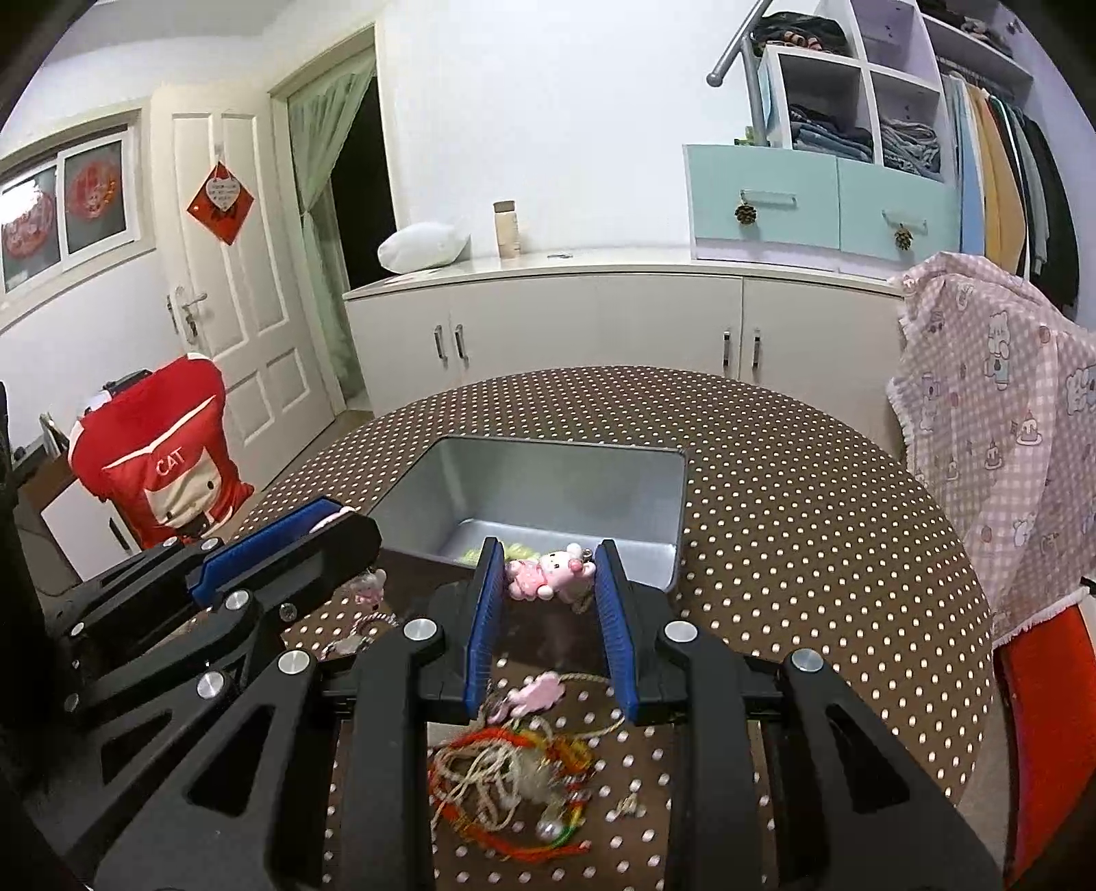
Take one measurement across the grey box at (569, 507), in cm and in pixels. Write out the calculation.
Real size ≈ 15.6 cm
Edge pixels: (394, 484), (683, 522)
Apparent size = √((683 − 394)² + (522 − 484)²) = 291 px
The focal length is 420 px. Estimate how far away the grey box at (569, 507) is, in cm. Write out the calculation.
Distance = focal length × real size ÷ apparent size = 420 × 15.6 ÷ 291 = 22.5 cm
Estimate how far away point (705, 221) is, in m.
0.83
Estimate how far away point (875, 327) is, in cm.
71.1
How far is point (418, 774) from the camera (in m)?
0.04
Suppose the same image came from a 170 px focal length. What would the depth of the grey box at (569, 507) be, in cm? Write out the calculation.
Distance = focal length × real size ÷ apparent size = 170 × 15.6 ÷ 291 = 9.1 cm
